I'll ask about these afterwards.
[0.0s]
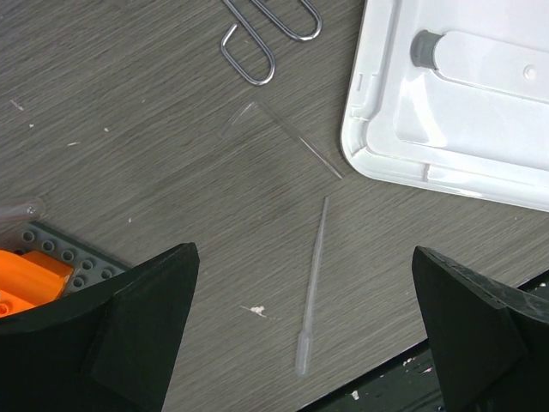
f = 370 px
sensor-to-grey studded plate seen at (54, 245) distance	11.9 in
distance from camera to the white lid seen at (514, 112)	11.4 in
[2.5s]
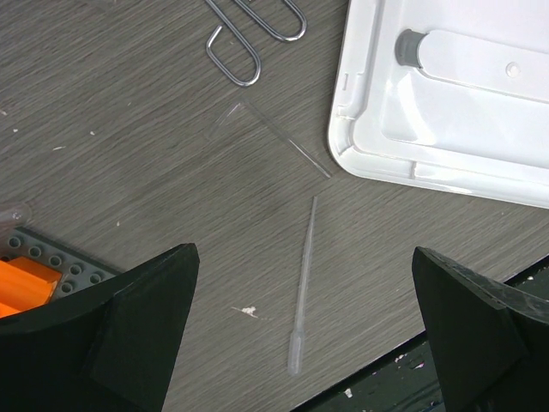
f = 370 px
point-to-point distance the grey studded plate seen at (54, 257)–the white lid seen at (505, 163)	14.8 in
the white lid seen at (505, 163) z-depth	11.7 in
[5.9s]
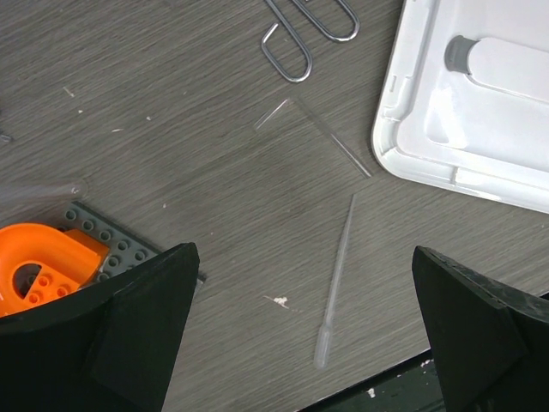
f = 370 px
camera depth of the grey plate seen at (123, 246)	12.5 in
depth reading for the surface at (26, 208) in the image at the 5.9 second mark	12.9 in
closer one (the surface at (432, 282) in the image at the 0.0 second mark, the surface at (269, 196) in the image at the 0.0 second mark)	the surface at (432, 282) in the image at the 0.0 second mark
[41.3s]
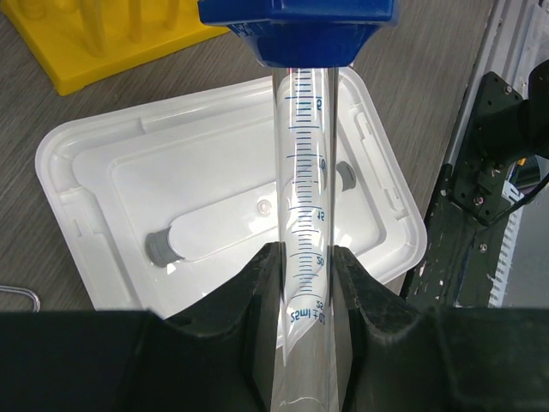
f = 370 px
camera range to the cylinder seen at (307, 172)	4.5 in
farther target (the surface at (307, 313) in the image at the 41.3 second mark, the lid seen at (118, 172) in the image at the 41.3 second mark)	the lid seen at (118, 172) in the image at the 41.3 second mark
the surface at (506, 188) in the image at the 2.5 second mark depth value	11.8 in
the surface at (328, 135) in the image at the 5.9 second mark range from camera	12.0 in
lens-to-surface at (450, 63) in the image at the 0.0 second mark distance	11.2 in
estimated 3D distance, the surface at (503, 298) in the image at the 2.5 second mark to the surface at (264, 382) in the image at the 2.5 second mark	11.1 in
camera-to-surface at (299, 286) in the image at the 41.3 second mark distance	4.8 in
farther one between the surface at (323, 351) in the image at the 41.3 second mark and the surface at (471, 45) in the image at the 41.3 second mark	the surface at (471, 45) in the image at the 41.3 second mark
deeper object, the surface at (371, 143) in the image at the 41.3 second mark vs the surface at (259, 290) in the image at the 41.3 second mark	the surface at (371, 143) in the image at the 41.3 second mark
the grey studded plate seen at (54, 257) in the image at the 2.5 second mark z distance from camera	11.9 in
